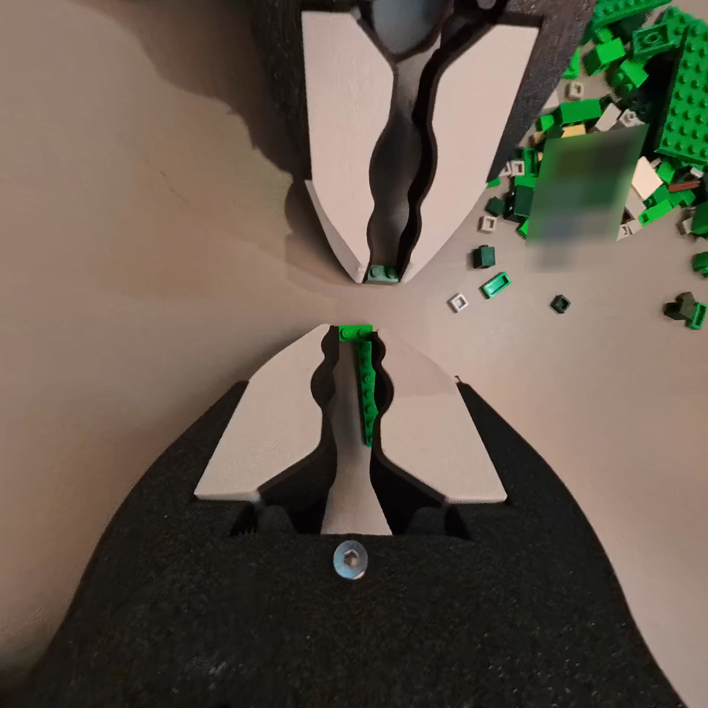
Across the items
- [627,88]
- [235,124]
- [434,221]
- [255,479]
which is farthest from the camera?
[627,88]

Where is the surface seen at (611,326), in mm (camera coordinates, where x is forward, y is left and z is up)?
(178, -154, 16)

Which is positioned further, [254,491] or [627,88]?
[627,88]

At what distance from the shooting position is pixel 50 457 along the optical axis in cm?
13.8

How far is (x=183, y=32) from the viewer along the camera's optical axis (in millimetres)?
141

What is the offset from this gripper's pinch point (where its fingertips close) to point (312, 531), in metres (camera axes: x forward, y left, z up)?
(0.013, 0.022, -0.103)

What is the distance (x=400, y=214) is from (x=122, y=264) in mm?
139

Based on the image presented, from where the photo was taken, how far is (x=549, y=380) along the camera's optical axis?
0.173 meters

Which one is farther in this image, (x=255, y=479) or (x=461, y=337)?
(x=461, y=337)

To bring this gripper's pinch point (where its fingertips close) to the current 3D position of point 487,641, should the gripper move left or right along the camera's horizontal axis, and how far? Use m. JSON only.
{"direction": "right", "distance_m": 0.018}

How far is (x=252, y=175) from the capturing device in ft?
0.484

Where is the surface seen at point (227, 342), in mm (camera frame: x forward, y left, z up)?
(148, 63, 6)

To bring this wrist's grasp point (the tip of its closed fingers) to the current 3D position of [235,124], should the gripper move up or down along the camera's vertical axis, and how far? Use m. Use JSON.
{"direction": "up", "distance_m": 0.103}

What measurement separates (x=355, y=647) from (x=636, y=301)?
0.231m

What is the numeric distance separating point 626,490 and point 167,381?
27.0 centimetres

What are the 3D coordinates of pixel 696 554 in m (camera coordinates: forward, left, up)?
(0.191, -0.220, -0.128)

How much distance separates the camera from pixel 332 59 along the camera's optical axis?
84mm

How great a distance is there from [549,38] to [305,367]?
12.0 cm

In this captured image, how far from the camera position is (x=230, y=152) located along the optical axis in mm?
146

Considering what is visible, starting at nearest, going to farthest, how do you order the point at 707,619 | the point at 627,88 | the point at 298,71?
the point at 298,71, the point at 627,88, the point at 707,619

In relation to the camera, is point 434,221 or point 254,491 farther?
point 434,221

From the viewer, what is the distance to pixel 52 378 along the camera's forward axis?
0.138 metres

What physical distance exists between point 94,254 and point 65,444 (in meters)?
0.090

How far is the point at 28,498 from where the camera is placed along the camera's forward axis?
0.137 m

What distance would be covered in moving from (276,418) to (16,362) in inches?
5.66

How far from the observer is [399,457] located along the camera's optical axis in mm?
71

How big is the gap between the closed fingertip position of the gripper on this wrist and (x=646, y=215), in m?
0.189
